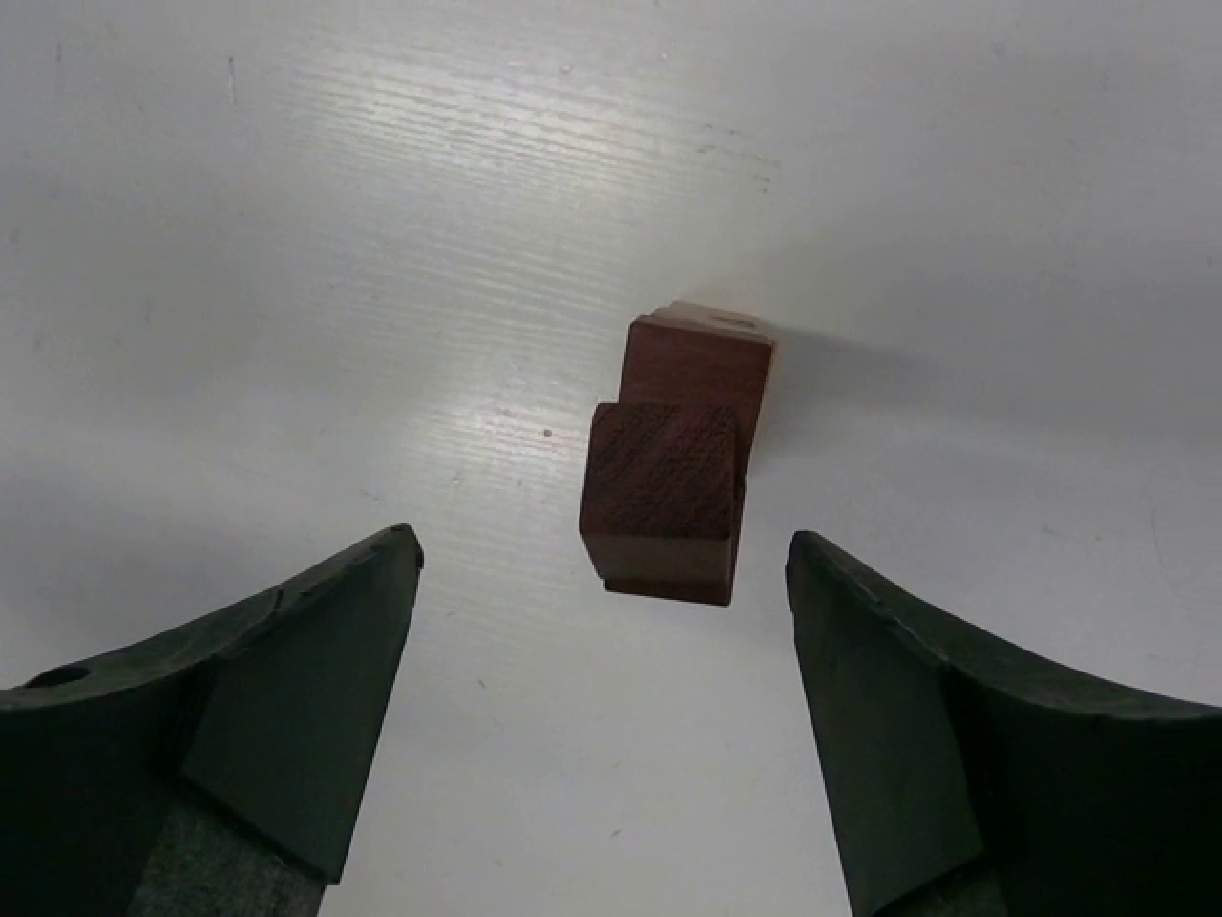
Give me the width of the dark reddish-brown block seen at <659, 497>, please. 0.031 metres
What's the range from the camera to the dark reddish-brown block seen at <659, 497>? 0.149 metres
